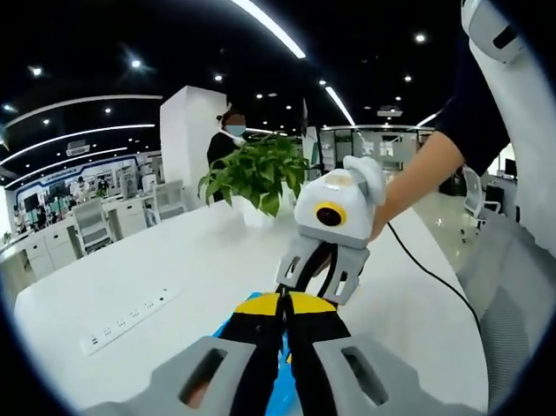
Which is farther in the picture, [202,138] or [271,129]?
[271,129]

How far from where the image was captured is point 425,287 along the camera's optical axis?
0.838ft

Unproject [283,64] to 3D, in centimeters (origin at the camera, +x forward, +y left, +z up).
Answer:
(270.2, -7.7, 264.0)

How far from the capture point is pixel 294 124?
5.143m

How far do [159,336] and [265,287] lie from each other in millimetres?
233

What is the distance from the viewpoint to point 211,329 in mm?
243

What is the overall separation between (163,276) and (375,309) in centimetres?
47.9

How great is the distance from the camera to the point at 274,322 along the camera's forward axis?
7.4 centimetres

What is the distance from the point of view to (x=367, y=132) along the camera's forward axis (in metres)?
4.924

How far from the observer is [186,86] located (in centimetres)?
254.9

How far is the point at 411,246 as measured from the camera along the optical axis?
0.410 metres

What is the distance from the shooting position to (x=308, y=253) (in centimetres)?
18.7

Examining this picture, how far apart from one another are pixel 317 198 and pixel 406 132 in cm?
621.0

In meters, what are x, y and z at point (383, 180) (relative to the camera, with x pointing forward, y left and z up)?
(0.153, -0.097, 0.026)

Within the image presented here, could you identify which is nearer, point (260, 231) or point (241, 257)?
point (241, 257)

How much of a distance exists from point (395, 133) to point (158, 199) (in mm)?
6129

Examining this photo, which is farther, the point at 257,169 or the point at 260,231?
the point at 260,231
